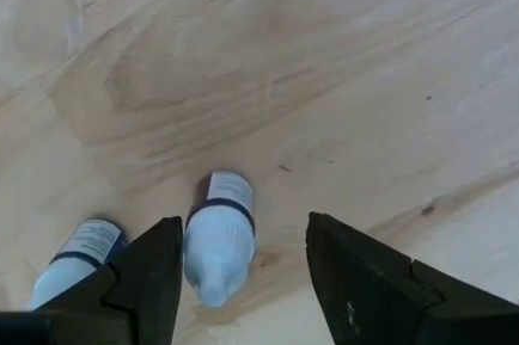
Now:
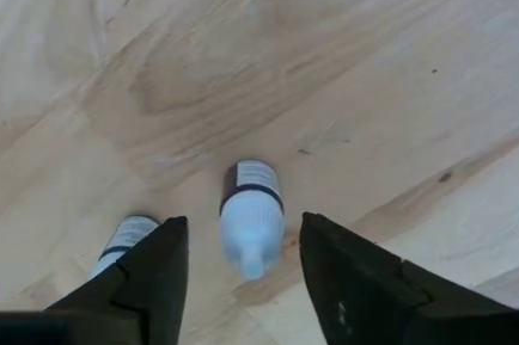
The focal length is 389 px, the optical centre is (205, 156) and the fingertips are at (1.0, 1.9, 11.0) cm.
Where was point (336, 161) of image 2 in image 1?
[317, 182]
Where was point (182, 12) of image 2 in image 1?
[168, 4]
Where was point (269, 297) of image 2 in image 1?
[232, 318]
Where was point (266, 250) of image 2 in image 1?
[230, 272]
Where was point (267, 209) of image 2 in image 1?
[236, 227]
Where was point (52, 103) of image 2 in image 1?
[18, 87]
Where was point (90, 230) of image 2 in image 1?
[46, 231]
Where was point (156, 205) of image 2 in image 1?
[120, 210]
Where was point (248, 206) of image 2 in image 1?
[216, 222]
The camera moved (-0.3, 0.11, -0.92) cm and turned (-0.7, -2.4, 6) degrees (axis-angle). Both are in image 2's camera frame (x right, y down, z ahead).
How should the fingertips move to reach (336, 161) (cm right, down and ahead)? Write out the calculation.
Same point in image 1: (317, 182)
Lens distortion: small
Corrected for the turn = (317, 182) rotated by (0.7, 2.4, -6) degrees = (337, 165)
Parallax in y = 165 − 161 = 4 px, too small to triangulate
Depth by eye ≈ 12.6 cm
Right of the camera = (x − centre x) × depth ÷ focal length = (336 − 205) × 12.6 ÷ 389 = 4.2 cm
Down from the camera = (y − centre y) × depth ÷ focal length = (161 − 156) × 12.6 ÷ 389 = 0.2 cm
From the fingertips = (right, down, depth) − fingertips = (4.2, 0.2, 12.6) − (1.0, 1.9, 11.0) = (3.2, -1.7, 1.6) cm
Between the fingers? no
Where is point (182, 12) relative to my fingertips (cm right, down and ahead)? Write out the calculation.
Same point in image 1: (168, 4)
Lens distortion: small
Corrected for the turn = (168, 4) rotated by (0.7, 2.4, -6) degrees = (168, 3)
Parallax in x = 168 − 182 = -14 px
Pixels from centre = 168 − 205 = -37 px
Depth = (focal length × move right − pixels from centre × move ahead) ÷ parallax = (389 × (-0.3) − (-37) × (-0.92)) ÷ (-14) = (-116.7 − 34.04) ÷ (-14) = -150.74 ÷ (-14) = 10.8 cm
Right of the camera = (x − centre x) × depth ÷ focal length = (182 − 205) × 10.8 ÷ 389 = -0.6 cm
Down from the camera = (y − centre y) × depth ÷ focal length = (12 − 156) × 10.8 ÷ 389 = -4.0 cm
From the fingertips = (right, down, depth) − fingertips = (-0.6, -4.0, 10.8) − (1.0, 1.9, 11.0) = (-1.6, -5.9, -0.2) cm
Between the fingers? no
